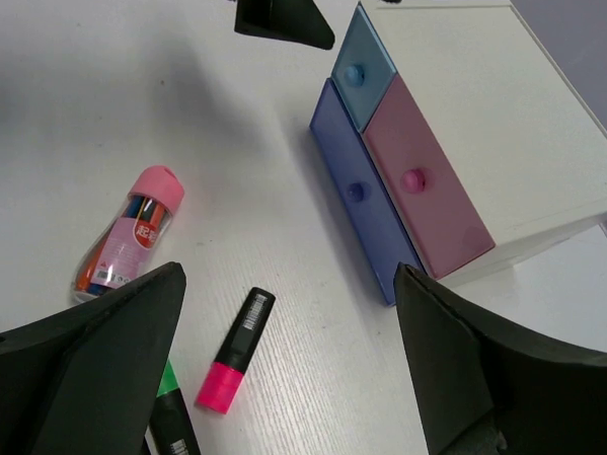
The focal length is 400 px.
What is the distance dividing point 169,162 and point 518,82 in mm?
330

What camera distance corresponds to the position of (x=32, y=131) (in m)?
0.382

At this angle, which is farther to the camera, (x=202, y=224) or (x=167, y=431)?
(x=202, y=224)

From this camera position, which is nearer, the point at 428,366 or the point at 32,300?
the point at 428,366

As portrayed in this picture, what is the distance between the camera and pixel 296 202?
41.8cm

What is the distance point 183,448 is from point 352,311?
182mm

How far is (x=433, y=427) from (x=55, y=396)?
0.304 feet

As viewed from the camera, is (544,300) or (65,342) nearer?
(65,342)

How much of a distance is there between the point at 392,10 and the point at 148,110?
264mm

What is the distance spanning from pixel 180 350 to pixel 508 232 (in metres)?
0.266

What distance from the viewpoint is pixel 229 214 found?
39.4 centimetres

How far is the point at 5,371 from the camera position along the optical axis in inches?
2.44

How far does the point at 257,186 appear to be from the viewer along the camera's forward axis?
415 millimetres

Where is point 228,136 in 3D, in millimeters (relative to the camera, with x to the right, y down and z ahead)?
(-82, -99, 433)

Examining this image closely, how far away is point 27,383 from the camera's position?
6.7 centimetres

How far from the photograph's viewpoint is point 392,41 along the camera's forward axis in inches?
12.49

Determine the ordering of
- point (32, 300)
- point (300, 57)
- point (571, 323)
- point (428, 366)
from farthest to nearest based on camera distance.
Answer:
1. point (300, 57)
2. point (571, 323)
3. point (32, 300)
4. point (428, 366)

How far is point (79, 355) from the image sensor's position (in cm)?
8.2

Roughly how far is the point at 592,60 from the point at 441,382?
0.601m

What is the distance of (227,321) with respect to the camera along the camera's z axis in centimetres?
34.8

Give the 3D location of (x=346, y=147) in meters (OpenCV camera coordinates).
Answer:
(0.042, -0.080, 0.396)

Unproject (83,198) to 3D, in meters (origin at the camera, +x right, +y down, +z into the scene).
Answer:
(-0.203, -0.027, 0.365)

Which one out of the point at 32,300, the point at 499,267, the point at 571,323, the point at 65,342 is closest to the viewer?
the point at 65,342
